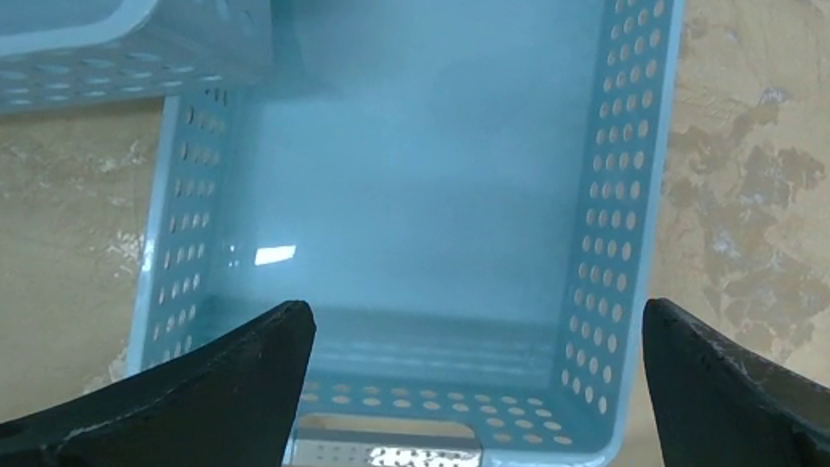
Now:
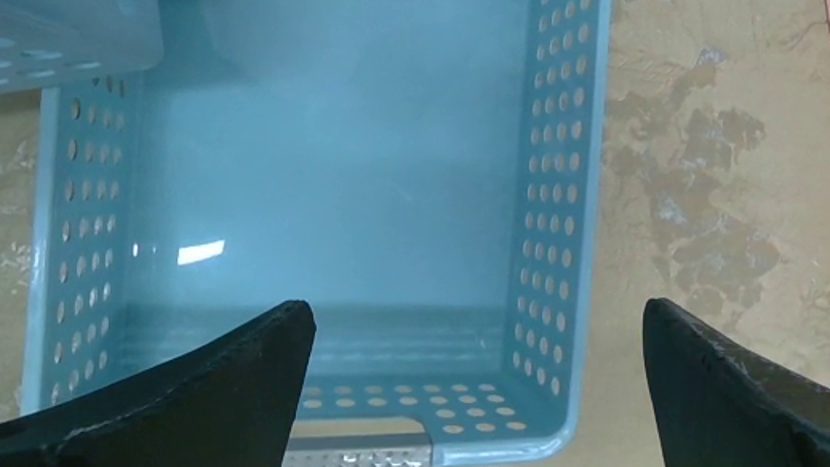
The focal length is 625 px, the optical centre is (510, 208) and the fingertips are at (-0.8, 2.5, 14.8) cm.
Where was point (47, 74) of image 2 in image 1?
[175, 84]
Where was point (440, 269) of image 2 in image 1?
[496, 285]
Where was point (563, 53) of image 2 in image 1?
[630, 86]
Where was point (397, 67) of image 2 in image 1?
[470, 92]
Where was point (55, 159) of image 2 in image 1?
[171, 158]
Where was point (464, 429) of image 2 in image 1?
[513, 438]
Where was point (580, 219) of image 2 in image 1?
[638, 246]
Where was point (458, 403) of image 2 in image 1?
[507, 414]
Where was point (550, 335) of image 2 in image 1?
[601, 355]
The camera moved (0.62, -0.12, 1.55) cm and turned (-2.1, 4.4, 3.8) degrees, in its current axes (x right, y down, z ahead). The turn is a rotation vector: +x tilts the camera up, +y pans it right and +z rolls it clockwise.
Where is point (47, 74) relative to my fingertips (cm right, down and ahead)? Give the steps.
Match in image 1: (175, 84)
Lens distortion: small
Corrected for the turn = (175, 84) rotated by (2.1, -4.4, -3.8) degrees = (99, 79)
Disparity in x = 99 − 47 = 52 px
Pixels from centre = 99 − 510 = -411 px
Depth = (focal length × move right − pixels from centre × move ahead) / disparity = (625 × 0.62 − (-411) × 1.55) / 52 = (387.5 − (-637.05)) / 52 = 1024.55 / 52 = 19.7 cm
Right of the camera ≈ -14.9 cm
Down from the camera ≈ -4.3 cm
Offset = (right, down, depth) − fingertips = (-14.9, -4.3, 19.7) − (-0.8, 2.5, 14.8) = (-14.1, -6.8, 4.9) cm
If I closed now, would that point be between the fingertips? no
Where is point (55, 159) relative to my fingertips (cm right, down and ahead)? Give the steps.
Match in image 1: (171, 158)
Lens distortion: small
Corrected for the turn = (171, 158) rotated by (2.1, -4.4, -3.8) degrees = (101, 157)
Disparity in x = 101 − 55 = 46 px
Pixels from centre = 101 − 510 = -409 px
Depth = (focal length × move right − pixels from centre × move ahead) / disparity = (625 × 0.62 − (-409) × 1.55) / 46 = (387.5 − (-633.95)) / 46 = 1021.45 / 46 = 22.2 cm
Right of the camera ≈ -16.4 cm
Down from the camera ≈ -1.8 cm
Offset = (right, down, depth) − fingertips = (-16.4, -1.8, 22.2) − (-0.8, 2.5, 14.8) = (-15.6, -4.3, 7.4) cm
If I closed now, would that point be between the fingertips? no
